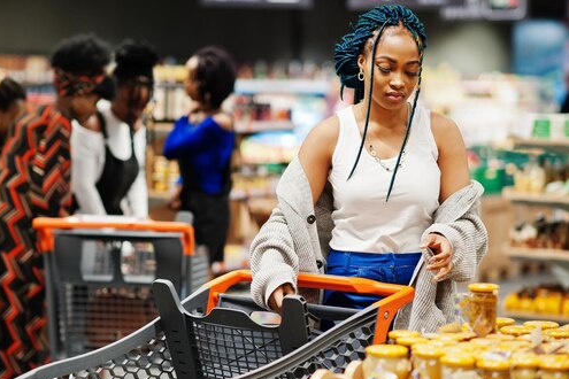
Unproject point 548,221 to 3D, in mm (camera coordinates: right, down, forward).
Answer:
(1849, 221, 8563)

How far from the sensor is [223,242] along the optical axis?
6867 mm

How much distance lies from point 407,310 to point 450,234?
23 centimetres

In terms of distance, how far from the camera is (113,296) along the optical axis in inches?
186

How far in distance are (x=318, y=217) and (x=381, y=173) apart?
24cm

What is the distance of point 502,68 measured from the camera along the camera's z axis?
22.6 meters

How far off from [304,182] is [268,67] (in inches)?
502

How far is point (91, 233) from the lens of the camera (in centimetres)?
460

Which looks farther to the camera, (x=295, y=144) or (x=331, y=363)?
(x=295, y=144)

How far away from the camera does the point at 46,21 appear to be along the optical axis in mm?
13436

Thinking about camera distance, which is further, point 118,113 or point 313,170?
point 118,113

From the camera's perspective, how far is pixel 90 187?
5.46 metres

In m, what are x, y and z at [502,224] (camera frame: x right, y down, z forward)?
(2.09, 0.34, 11.72)

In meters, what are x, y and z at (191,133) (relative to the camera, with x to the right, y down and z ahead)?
(-0.50, -0.30, 6.59)

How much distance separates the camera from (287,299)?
2.80 m

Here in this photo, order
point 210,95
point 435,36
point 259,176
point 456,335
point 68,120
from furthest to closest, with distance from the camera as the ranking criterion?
point 435,36, point 259,176, point 210,95, point 68,120, point 456,335

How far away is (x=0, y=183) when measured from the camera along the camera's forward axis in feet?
16.8

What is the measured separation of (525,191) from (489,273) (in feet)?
9.83

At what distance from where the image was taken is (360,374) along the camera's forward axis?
2.37 metres

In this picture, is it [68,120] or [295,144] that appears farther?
[295,144]

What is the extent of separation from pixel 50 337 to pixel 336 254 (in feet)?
5.75

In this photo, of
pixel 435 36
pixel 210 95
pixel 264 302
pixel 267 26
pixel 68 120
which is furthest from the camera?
pixel 435 36

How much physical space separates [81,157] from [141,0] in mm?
8963
